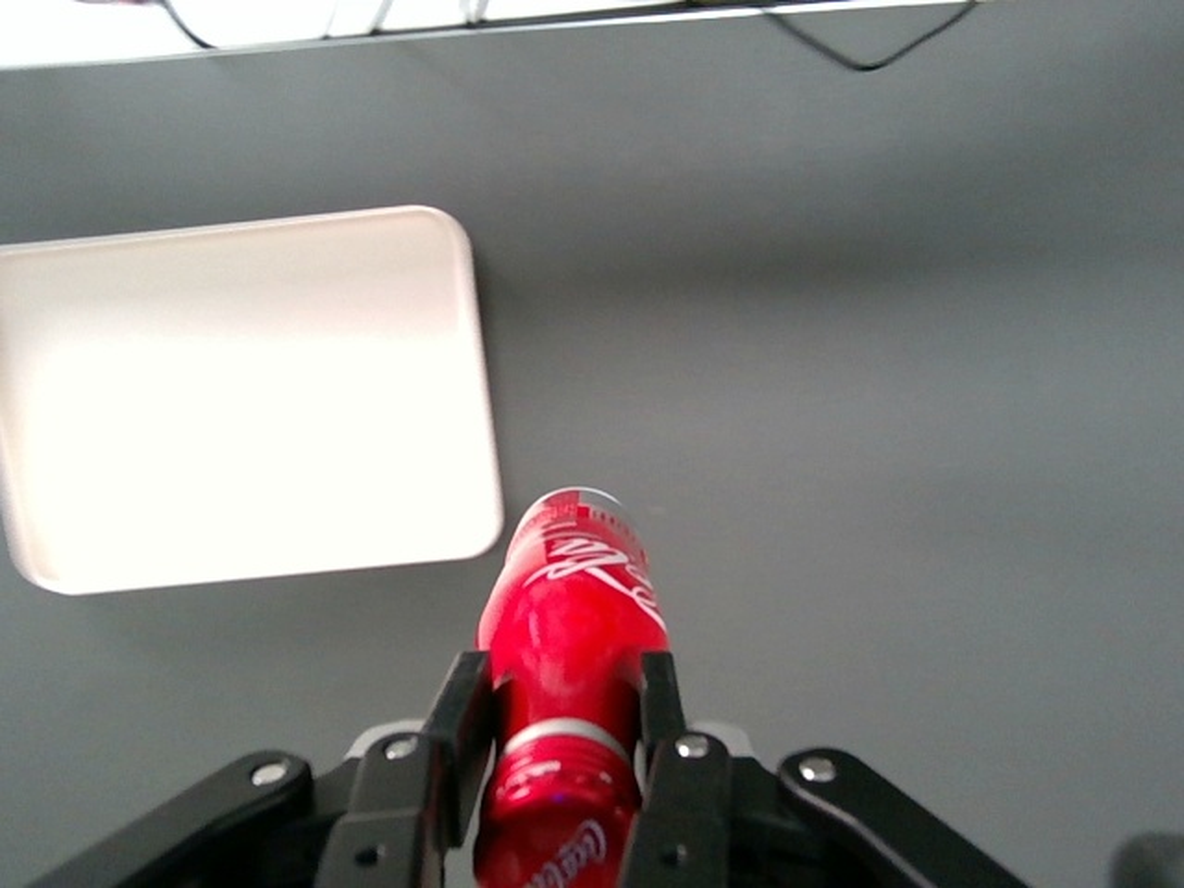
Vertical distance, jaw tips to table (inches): 16
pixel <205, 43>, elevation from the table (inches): 0
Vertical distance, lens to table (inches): 21
